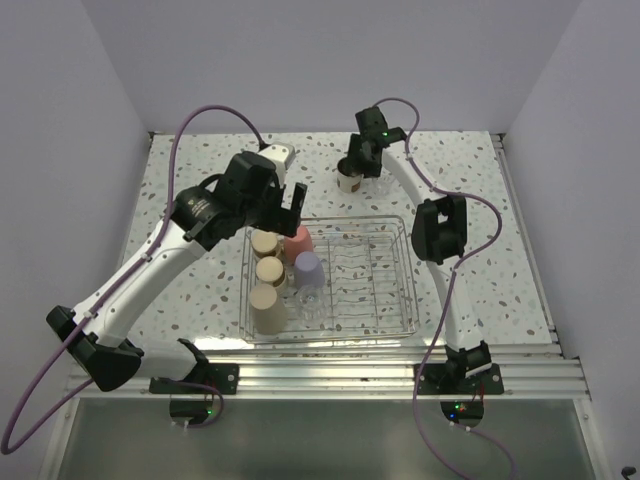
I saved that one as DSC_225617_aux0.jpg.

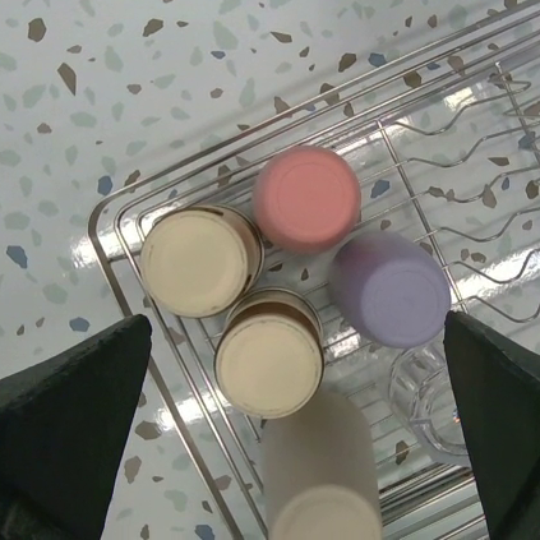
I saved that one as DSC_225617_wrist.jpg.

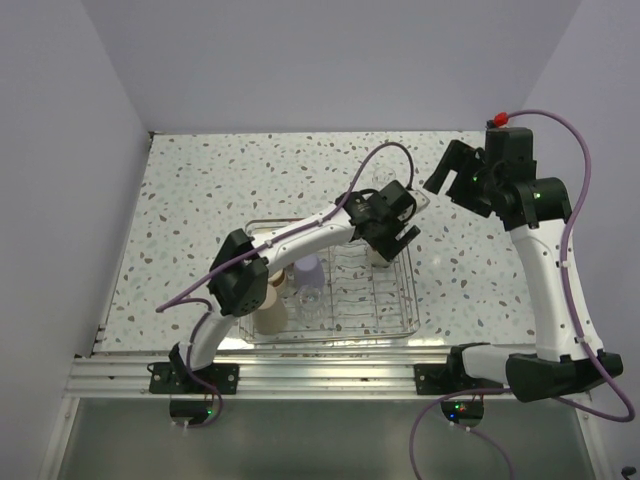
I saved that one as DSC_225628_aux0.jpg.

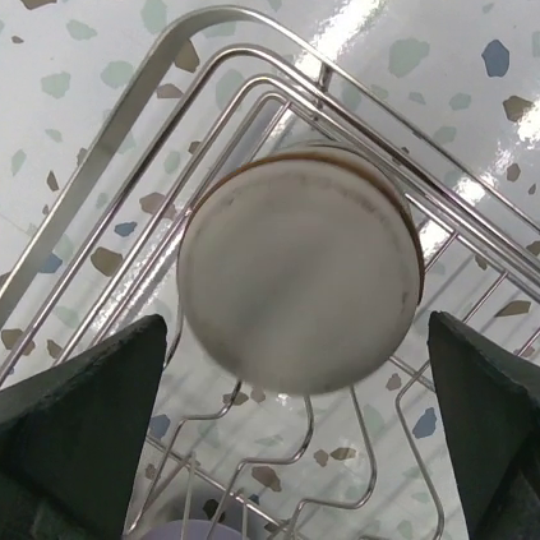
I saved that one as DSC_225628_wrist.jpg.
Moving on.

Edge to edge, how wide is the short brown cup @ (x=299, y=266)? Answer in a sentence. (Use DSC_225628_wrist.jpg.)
It's about 0.066 m across.
